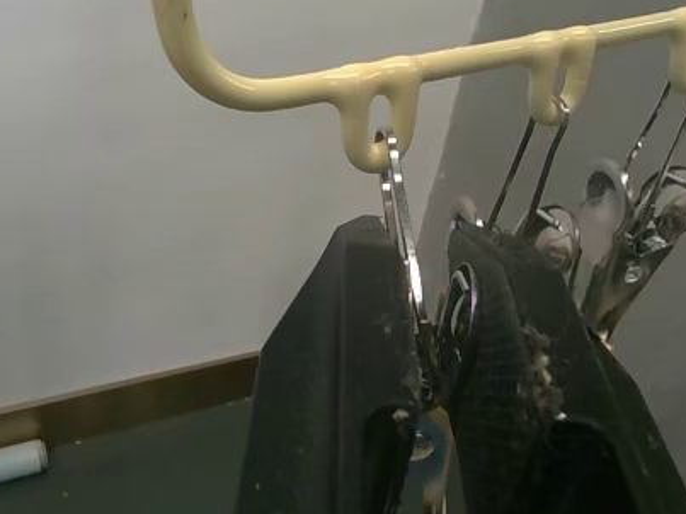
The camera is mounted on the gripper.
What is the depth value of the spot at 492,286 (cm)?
7.8 centimetres.
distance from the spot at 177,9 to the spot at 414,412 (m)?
Best guess: 0.060 metres.
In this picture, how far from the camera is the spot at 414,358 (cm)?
I'd say 6.8 centimetres.
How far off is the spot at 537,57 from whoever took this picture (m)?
I'd say 0.134 metres.
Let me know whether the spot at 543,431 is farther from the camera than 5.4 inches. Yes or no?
No.
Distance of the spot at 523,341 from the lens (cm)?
Around 7.0 centimetres.
